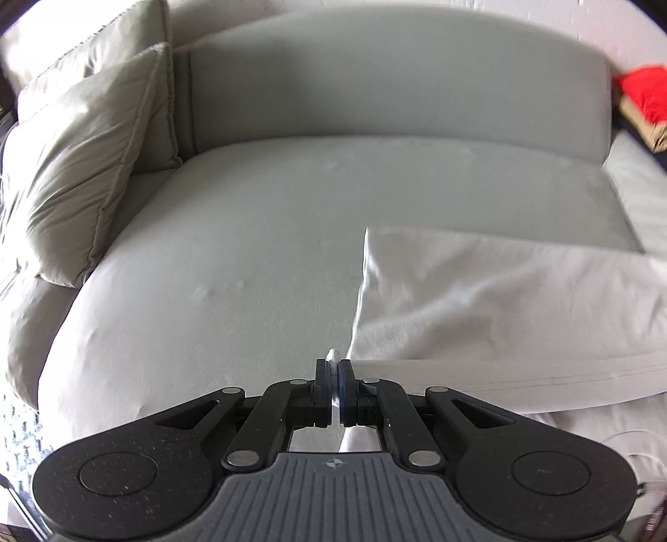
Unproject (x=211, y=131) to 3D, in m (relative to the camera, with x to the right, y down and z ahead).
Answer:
(-0.271, -0.349, 0.560)

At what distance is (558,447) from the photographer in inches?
2.16

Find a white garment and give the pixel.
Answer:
[479,300]

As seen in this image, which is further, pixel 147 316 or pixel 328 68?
pixel 328 68

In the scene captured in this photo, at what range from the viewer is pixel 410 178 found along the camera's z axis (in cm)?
38.4

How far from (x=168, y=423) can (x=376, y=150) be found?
45.8 cm

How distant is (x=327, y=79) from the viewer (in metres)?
0.470

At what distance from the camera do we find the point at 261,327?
0.267 m

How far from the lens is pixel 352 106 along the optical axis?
0.490 meters

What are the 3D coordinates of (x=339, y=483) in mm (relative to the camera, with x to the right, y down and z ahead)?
(0, 37, 54)

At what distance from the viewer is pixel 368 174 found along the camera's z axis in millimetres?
398

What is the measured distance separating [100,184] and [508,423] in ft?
1.923

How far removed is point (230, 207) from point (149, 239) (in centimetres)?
13.3

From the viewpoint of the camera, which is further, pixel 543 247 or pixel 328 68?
pixel 328 68

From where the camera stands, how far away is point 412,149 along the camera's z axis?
43.0 cm

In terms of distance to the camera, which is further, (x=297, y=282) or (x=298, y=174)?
(x=298, y=174)

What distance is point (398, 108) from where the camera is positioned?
47.4 centimetres

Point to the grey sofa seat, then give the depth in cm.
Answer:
(249, 233), 35.4 cm

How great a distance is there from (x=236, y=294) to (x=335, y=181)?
20.7 cm
